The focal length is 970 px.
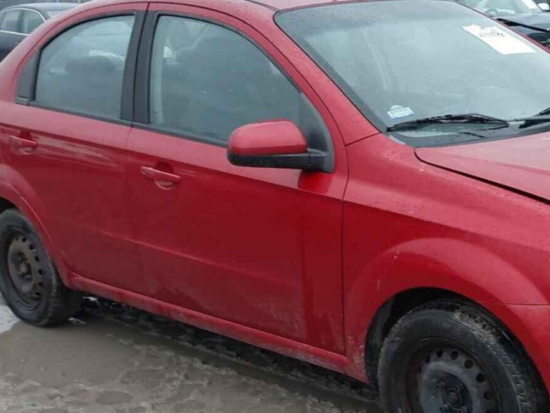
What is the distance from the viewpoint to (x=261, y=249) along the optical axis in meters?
3.96

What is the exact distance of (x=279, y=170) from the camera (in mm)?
3853

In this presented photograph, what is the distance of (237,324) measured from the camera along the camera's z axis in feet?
13.8

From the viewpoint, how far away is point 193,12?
173 inches

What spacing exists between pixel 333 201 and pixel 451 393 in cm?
84

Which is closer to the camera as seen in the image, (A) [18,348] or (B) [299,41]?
(B) [299,41]

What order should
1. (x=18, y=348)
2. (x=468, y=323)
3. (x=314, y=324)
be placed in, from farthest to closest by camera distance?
1. (x=18, y=348)
2. (x=314, y=324)
3. (x=468, y=323)

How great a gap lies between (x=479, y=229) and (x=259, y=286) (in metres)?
1.14

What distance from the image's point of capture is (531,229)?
3082mm

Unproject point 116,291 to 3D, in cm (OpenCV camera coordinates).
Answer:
(-77, 42, 486)

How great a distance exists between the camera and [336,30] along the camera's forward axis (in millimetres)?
4084

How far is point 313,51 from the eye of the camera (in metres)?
3.92

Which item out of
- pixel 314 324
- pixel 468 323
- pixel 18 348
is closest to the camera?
pixel 468 323

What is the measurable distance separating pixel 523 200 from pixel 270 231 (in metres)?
1.13

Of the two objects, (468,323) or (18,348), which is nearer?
(468,323)

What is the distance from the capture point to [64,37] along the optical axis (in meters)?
5.18

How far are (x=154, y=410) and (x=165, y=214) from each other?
0.88m

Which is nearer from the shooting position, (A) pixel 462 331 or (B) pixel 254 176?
(A) pixel 462 331

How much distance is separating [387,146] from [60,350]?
2472mm

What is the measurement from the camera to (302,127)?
3780 mm

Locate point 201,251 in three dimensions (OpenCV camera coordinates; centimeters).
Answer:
(-31, 19, 424)

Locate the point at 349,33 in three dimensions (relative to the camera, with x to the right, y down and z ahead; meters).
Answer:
(0.32, -0.72, 4.10)

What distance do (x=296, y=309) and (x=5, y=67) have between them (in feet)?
8.15
